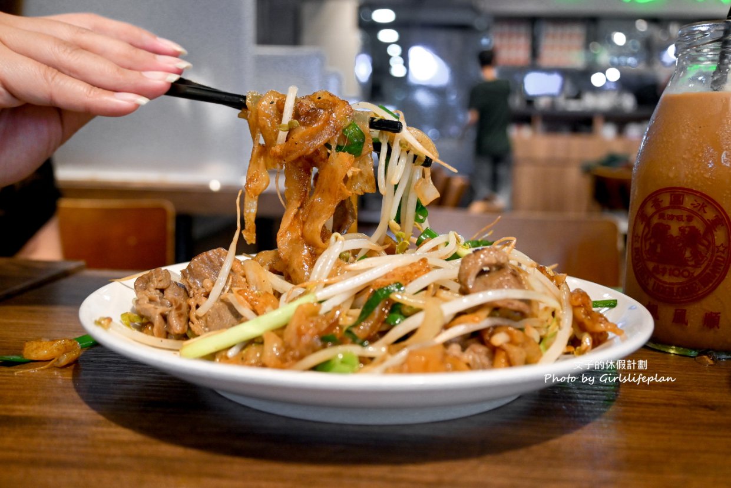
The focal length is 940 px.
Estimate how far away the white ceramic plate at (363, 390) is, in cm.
31.2
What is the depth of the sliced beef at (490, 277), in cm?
36.5
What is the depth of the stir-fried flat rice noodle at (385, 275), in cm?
38.5
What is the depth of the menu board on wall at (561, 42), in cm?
300.5
